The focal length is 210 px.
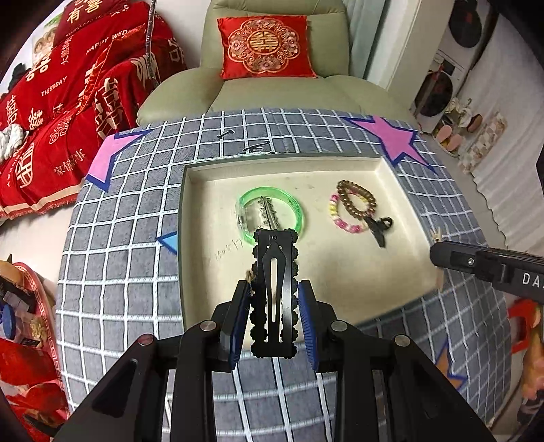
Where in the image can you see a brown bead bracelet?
(357, 200)

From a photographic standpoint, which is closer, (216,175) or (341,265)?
(341,265)

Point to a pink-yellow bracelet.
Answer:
(343, 224)

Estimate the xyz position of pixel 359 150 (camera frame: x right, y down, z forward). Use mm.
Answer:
(150, -145, 330)

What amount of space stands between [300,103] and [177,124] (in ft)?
1.349

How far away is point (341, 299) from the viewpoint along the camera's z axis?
20.5 cm

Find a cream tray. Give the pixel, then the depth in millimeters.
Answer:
(387, 170), 276 millimeters

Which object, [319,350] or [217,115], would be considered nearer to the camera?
[319,350]

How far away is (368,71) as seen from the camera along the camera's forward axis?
2.948 ft

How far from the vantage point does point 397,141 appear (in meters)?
0.374

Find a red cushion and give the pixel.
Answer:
(266, 47)

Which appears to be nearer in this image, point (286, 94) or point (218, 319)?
point (218, 319)

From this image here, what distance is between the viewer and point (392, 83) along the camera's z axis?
79.3 centimetres

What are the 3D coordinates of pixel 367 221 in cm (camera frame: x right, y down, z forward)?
(11.4, -1.3, 24.0)

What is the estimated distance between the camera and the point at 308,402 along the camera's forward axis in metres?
0.152

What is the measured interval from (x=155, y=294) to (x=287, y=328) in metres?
0.154

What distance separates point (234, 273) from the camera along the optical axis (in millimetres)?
207

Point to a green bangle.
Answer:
[292,203]

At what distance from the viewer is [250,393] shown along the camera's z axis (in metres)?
0.154

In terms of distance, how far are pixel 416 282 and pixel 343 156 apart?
0.198m

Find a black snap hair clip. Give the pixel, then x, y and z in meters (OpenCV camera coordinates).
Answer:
[274, 288], at (0.000, 0.033, 0.121)

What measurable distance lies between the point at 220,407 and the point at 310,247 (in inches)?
7.67

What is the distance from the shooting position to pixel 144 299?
0.185 m
